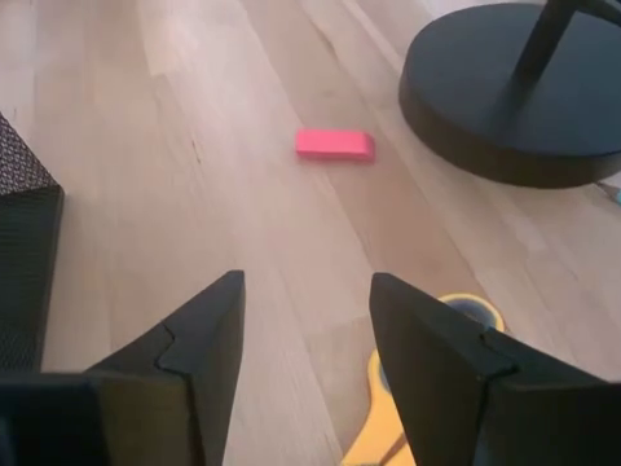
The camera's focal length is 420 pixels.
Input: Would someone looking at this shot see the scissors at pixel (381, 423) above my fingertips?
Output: no
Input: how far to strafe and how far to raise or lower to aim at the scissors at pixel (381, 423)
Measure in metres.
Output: right by 0.036 m and down by 0.078 m
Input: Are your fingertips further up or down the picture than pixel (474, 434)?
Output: up
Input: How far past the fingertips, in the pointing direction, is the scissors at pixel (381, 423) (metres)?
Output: 0.036 m
